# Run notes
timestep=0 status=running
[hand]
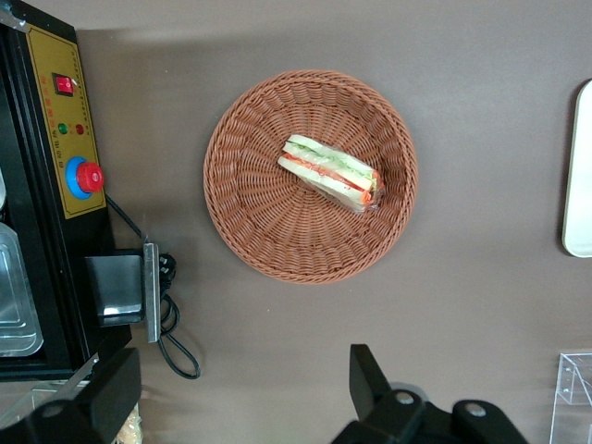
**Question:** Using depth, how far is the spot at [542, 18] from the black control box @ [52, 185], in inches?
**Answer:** 26.5 in

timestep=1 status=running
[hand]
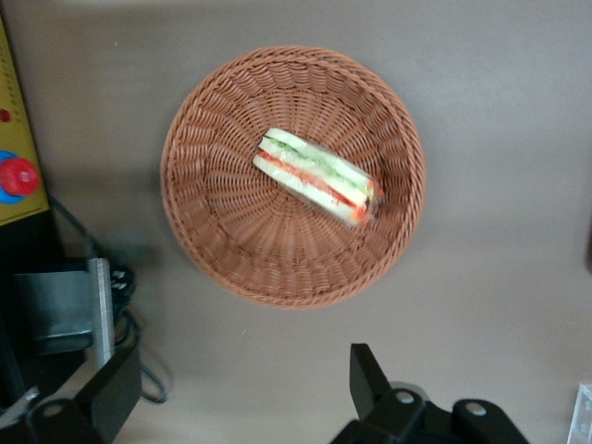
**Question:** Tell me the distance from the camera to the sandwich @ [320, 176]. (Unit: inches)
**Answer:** 13.8 in

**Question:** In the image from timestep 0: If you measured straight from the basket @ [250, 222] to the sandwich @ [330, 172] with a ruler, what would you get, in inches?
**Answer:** 6.4 in

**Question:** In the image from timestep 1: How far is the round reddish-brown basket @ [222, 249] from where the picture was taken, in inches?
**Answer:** 17.7 in

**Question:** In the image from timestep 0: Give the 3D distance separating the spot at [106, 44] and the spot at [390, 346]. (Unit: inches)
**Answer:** 25.2 in

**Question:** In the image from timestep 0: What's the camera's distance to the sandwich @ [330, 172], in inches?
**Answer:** 17.5 in

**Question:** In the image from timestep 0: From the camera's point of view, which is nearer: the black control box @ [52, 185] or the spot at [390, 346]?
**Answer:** the black control box @ [52, 185]

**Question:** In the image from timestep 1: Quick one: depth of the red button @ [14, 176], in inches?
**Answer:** 15.0 in

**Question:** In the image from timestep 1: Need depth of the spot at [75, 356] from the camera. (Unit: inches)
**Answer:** 19.9 in

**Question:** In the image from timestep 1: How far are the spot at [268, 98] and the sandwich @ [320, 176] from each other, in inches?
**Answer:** 4.9 in

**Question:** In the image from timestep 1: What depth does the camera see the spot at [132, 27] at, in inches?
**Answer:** 16.1 in

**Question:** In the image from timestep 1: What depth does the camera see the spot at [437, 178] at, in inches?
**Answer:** 17.5 in

